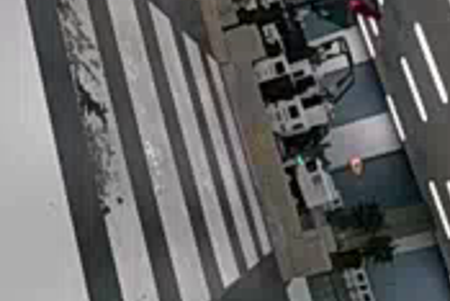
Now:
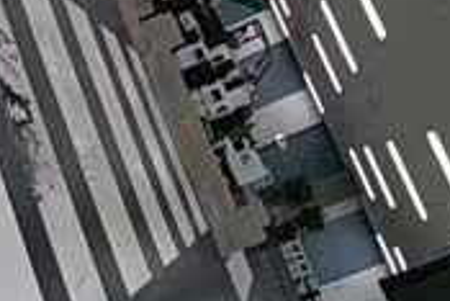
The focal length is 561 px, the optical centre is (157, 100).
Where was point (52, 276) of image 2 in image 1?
[112, 293]
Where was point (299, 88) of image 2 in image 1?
[381, 111]
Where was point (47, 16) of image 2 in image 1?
[131, 22]
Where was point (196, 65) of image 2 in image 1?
[275, 79]
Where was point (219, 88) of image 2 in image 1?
[297, 105]
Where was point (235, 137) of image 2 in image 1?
[308, 157]
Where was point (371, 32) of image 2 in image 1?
out of view
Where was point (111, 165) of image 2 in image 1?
[181, 179]
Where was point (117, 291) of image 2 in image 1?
out of view
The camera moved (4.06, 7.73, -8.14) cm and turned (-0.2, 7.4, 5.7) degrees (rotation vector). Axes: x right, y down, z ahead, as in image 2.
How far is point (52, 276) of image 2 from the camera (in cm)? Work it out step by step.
In image 1: (112, 293)
Lens distortion: small
With the camera's turn undone = (112, 293) rotated by (0.2, -7.4, -5.7) degrees = (58, 301)
Shift in y = 301 - 276 = 25 px
Pixels from centre = 301 - 100 = 201 px
Depth = (focal length * move down - pixels from centre * move ahead) / shift = (561 * 7.73 - 201 * (-8.14)) / 25 = (4336.53 - (-1636.14)) / 25 = 5972.67 / 25 = 238.9 cm
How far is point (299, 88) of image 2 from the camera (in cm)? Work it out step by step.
In image 1: (381, 111)
Lens distortion: small
With the camera's turn undone = (381, 111) rotated by (0.2, -7.4, -5.7) degrees = (301, 91)
Shift in y = 91 - 88 = 3 px, too small to triangulate
Estimated depth ~ 1532.2 cm
